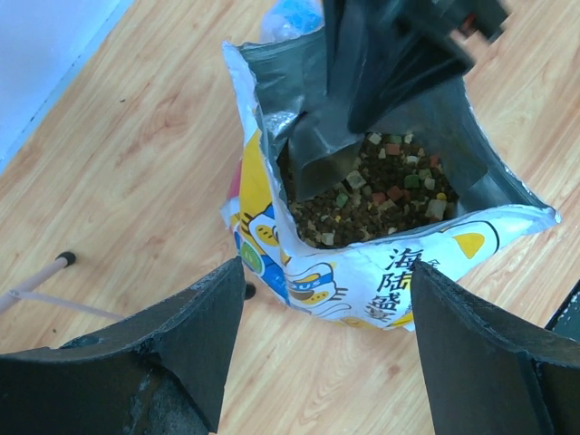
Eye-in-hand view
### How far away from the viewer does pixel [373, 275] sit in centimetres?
Its depth is about 25.9cm.

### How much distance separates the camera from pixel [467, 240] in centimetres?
Close to 23.7cm.

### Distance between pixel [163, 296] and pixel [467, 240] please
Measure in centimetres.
~41.6cm

